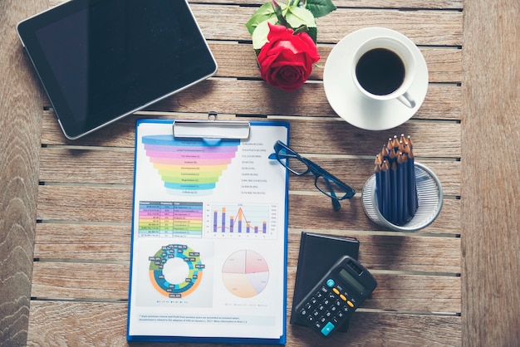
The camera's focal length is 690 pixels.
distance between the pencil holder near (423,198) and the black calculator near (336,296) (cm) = 18
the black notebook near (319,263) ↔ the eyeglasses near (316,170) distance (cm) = 13
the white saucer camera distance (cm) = 95
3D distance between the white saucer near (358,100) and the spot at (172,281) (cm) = 36
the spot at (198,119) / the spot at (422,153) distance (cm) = 32
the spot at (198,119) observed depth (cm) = 99
